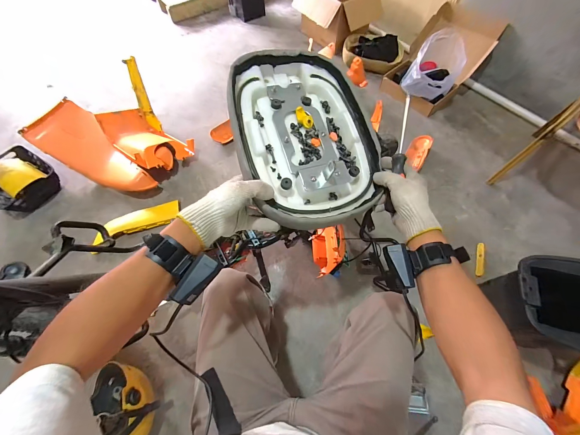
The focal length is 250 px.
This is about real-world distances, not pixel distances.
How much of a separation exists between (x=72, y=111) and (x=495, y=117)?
2289 mm

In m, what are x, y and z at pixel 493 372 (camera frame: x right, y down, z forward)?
(0.223, 0.171, 0.269)

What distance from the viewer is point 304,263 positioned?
103.3 centimetres

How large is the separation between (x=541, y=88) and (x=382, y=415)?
1.931 metres

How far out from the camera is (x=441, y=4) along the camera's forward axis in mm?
1446

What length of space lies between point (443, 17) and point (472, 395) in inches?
77.45

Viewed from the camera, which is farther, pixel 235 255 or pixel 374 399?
pixel 235 255

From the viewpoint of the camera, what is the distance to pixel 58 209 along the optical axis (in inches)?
47.28

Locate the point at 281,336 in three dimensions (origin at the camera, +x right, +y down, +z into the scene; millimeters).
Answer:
(-32, 441, 904)

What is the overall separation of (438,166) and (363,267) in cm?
71.6

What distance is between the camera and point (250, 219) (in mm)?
423

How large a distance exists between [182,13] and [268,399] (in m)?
2.494

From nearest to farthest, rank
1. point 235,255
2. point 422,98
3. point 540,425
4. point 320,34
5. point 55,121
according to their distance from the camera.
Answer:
point 540,425 < point 235,255 < point 55,121 < point 422,98 < point 320,34

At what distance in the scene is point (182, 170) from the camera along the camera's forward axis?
1.262 metres

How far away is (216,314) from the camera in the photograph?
1.656 feet

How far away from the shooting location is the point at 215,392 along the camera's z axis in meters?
0.452

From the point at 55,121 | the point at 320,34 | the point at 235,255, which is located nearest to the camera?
the point at 235,255

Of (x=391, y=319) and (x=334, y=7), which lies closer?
(x=391, y=319)

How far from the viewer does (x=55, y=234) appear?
58.3 cm

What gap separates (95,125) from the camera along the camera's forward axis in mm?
1341

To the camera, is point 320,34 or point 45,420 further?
point 320,34

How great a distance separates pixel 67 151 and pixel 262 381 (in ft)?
4.823

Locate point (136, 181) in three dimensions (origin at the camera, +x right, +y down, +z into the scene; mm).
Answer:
(-703, -164, 1119)
